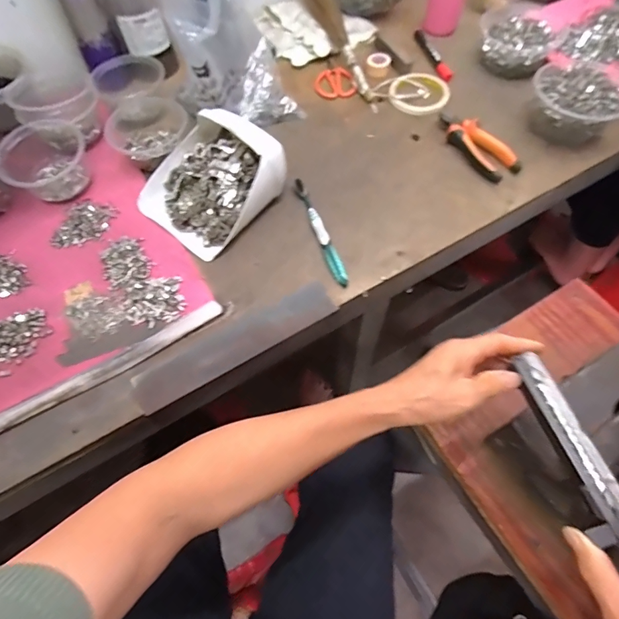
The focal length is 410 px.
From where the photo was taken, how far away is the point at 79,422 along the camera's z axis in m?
0.445

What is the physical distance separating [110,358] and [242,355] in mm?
151

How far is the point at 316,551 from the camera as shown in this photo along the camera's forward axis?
515mm

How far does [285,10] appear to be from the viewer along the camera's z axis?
75.7 centimetres

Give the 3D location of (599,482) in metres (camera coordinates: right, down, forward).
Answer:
(0.218, 0.131, 0.308)

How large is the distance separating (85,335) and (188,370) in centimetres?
13.3

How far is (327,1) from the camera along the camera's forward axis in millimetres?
689

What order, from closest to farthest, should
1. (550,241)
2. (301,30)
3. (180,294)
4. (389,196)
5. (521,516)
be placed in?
(521,516) < (180,294) < (389,196) < (301,30) < (550,241)

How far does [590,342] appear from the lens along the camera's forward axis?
50.3cm

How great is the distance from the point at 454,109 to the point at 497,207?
0.200 metres

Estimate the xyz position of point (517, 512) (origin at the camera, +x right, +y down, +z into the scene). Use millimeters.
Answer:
(216, 211, 424)

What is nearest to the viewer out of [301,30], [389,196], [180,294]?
[180,294]

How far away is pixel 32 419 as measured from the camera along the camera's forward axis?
0.443 meters

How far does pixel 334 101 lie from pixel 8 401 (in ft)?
2.051

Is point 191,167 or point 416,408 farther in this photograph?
point 191,167

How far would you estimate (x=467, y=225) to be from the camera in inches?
21.92

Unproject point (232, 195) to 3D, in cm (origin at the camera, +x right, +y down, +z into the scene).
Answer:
(-10.2, -15.1, 54.4)

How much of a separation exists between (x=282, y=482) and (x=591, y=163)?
0.618 m

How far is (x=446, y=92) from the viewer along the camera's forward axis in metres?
0.673

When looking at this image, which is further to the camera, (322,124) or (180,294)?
(322,124)

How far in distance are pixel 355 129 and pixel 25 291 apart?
0.521 meters

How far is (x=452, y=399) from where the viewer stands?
0.332m
